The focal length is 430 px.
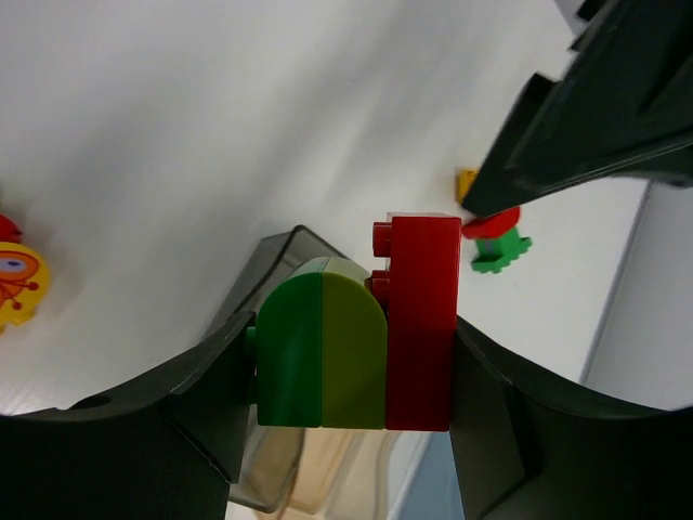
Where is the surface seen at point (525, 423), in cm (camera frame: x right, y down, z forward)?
(3.1, 2.8, 7.6)

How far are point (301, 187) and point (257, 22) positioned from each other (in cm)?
12.7

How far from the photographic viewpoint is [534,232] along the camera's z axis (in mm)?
499

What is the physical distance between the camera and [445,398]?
117 mm

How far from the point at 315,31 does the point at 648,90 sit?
29.4cm

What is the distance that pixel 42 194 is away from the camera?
0.802 feet

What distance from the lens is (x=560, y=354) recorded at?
0.525 m

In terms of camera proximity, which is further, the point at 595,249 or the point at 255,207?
the point at 595,249

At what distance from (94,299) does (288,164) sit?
0.163 m

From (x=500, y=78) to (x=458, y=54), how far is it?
0.067m

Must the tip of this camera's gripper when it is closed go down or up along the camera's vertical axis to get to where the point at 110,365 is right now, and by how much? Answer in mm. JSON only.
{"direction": "down", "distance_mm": 41}

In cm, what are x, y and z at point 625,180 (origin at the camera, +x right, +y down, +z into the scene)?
(40.1, -12.5, 62.4)

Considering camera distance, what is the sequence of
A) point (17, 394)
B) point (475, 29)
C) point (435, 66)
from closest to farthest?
point (17, 394) < point (435, 66) < point (475, 29)

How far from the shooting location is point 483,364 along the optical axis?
0.326 ft

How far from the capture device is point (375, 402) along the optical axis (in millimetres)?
116

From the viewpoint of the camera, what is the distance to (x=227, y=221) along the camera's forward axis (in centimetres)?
30.3

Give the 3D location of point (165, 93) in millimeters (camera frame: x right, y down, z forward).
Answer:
(-126, -114, 281)

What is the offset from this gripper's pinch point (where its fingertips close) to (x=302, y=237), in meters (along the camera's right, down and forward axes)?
(-0.029, -0.039, 0.116)

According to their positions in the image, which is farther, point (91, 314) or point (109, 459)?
point (91, 314)

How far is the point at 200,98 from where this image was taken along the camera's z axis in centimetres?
29.4

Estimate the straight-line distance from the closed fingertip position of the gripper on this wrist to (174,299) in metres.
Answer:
0.178

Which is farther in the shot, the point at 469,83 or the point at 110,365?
the point at 469,83

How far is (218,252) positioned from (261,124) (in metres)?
0.102

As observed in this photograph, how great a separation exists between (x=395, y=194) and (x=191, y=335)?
210mm

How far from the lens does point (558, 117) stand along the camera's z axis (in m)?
0.115

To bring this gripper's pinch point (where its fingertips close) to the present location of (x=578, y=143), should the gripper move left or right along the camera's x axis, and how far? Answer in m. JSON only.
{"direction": "right", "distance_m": 0.064}

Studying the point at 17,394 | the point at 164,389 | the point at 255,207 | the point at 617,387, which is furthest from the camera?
the point at 617,387
